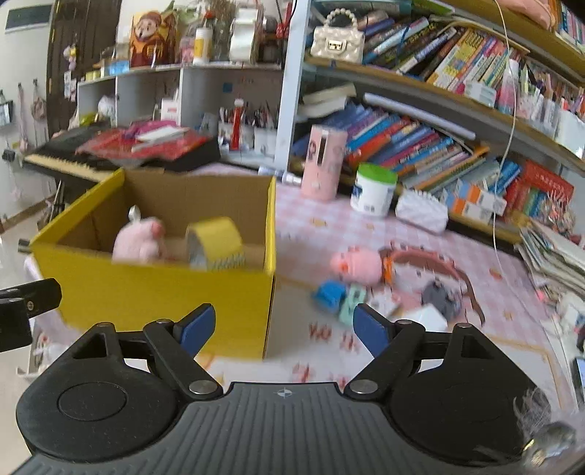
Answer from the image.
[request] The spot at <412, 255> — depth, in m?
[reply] Somewhere near 0.476 m.
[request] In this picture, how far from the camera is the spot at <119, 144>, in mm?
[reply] Roughly 670 mm from the viewpoint.
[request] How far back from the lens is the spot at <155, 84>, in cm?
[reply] Around 103.9 cm.
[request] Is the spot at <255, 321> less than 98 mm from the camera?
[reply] No.
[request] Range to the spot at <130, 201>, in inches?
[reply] About 15.0 in from the camera.
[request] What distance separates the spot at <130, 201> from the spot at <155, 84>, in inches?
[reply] Straight line: 40.1 in.
